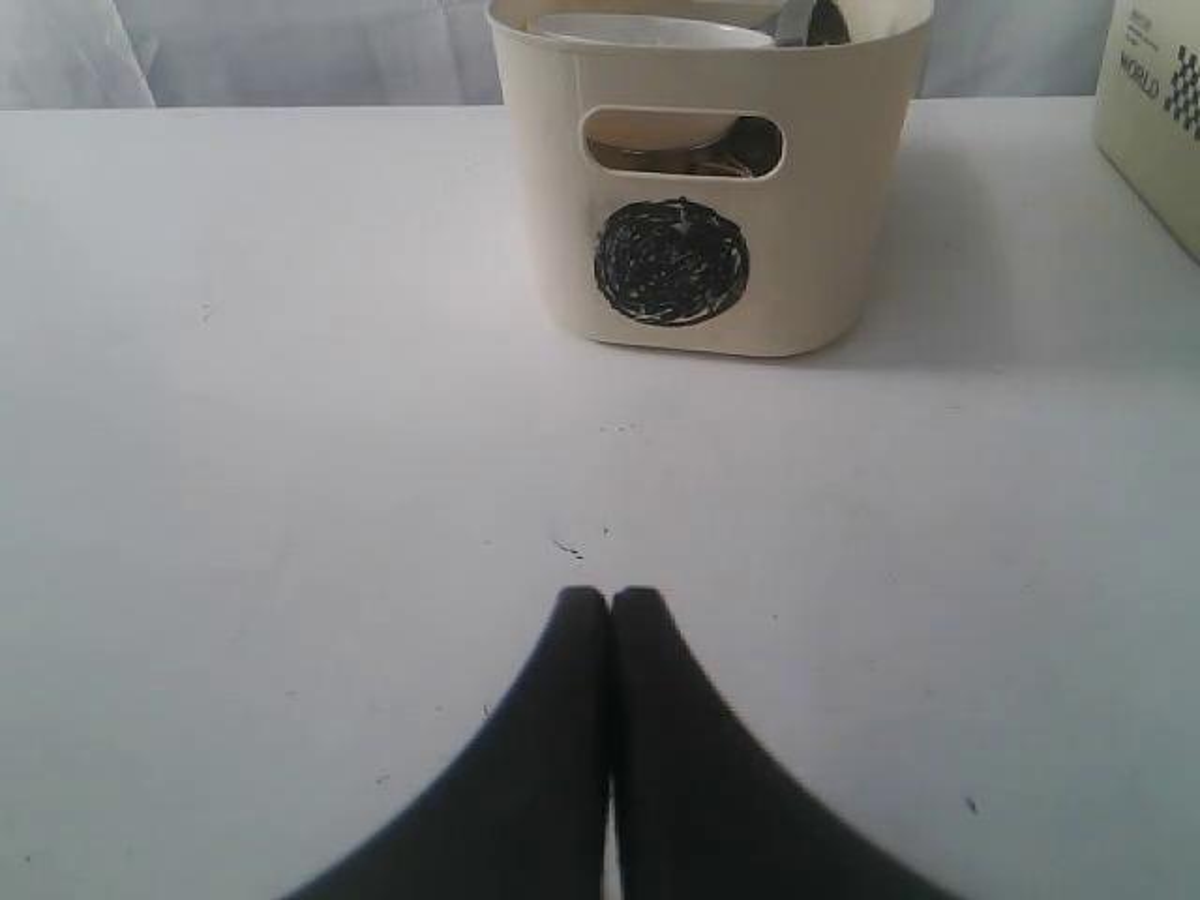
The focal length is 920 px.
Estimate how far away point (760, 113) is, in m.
0.337
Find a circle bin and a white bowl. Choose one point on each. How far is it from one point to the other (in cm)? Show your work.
Circle bin: at (747, 267), depth: about 38.5 cm
White bowl: at (630, 130), depth: about 37.3 cm
Difference across the image: about 7.2 cm
Depth difference = 38.5 - 37.3 = 1.2 cm
Distance = sqrt(difference across the image^2 + depth difference^2) = sqrt(7.2^2 + 1.2^2) = 7.3 cm
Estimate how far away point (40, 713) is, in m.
0.291
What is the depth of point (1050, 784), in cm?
25.9
